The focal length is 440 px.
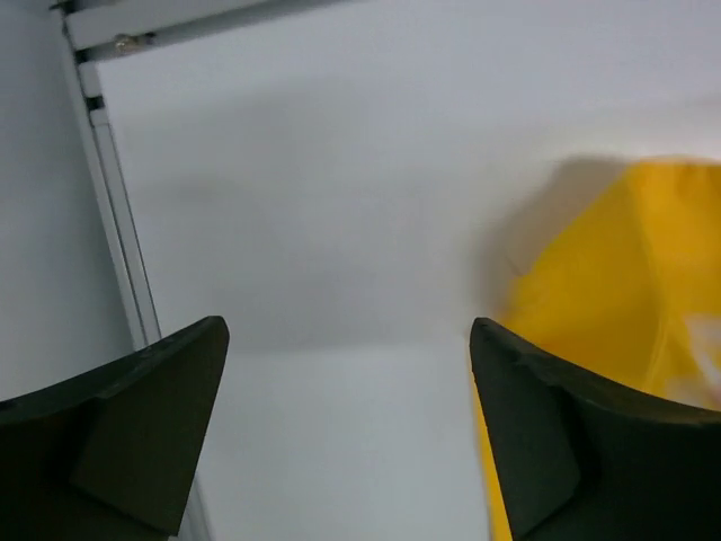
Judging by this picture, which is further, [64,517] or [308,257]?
[308,257]

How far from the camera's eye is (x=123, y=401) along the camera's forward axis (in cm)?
8.5

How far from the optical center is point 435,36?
24.4cm

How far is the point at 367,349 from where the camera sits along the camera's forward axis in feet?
0.959

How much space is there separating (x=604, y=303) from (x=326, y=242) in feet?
0.559

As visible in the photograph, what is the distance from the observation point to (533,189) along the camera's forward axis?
251 mm

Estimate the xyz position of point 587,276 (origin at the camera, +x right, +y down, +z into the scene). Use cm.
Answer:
(13.1, 0.1, 24.7)

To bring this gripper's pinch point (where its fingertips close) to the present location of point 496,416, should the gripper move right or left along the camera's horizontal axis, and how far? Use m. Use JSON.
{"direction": "right", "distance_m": 0.043}

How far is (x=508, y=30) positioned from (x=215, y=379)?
0.232 meters

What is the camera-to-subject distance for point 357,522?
0.322m

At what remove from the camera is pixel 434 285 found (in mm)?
274

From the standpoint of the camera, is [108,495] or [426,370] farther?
[426,370]

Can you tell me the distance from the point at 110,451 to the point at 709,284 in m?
0.279

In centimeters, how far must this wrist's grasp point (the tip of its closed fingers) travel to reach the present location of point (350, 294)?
13.7

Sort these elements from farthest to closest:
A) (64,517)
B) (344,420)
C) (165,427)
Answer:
(344,420) → (165,427) → (64,517)

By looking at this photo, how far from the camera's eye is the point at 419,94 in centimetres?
25.3

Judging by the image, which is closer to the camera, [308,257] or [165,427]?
[165,427]

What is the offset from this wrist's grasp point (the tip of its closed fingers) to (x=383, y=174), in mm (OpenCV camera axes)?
(20, -78, 117)

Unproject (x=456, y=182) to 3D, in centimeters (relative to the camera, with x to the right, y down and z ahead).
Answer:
(5.7, -5.5, 25.9)

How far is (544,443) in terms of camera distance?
0.279 ft

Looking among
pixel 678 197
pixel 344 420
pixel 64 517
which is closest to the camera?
pixel 64 517

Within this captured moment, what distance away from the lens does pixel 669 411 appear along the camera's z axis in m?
0.063

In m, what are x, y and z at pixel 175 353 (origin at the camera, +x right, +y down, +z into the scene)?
(-0.047, 0.020, 0.108)

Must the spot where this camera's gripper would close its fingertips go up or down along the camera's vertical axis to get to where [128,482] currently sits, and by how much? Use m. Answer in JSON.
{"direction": "down", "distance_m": 0.026}

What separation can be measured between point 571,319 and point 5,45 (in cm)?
42.1

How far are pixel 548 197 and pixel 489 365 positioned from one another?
0.163 metres

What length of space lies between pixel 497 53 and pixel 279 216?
162 millimetres
